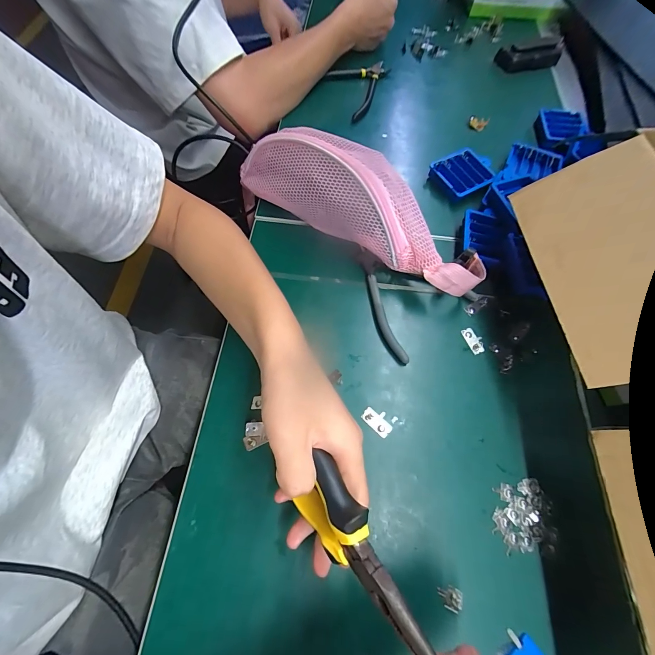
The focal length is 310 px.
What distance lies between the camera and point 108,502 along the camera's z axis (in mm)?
334

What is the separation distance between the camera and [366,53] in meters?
0.51

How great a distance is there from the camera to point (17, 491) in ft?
0.81

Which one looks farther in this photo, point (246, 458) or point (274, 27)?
point (274, 27)

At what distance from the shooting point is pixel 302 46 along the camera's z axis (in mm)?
429

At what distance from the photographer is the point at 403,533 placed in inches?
10.16

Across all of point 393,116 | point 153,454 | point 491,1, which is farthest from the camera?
point 491,1

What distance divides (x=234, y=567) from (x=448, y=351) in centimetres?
27.3

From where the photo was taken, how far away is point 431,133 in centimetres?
45.9

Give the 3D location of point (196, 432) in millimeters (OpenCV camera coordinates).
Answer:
(-174, 139, 408)

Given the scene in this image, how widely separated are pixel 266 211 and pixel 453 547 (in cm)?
39.8

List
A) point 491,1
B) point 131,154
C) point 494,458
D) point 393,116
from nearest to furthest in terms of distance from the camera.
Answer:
point 131,154 → point 494,458 → point 393,116 → point 491,1

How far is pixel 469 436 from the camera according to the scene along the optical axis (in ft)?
0.95

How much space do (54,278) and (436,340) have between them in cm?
34.7

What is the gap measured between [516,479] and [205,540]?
0.27 metres

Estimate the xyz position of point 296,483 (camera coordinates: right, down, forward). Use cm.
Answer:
(-1.9, 9.3, 18.2)

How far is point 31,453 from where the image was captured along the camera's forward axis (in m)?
0.27

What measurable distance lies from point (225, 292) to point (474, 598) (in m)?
0.33

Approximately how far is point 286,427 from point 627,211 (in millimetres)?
337

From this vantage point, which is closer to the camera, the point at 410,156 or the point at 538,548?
the point at 538,548

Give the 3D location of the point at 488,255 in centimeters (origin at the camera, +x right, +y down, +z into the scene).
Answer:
(18.6, -8.4, 35.4)

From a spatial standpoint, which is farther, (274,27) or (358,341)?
(274,27)

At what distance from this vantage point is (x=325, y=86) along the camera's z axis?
503mm
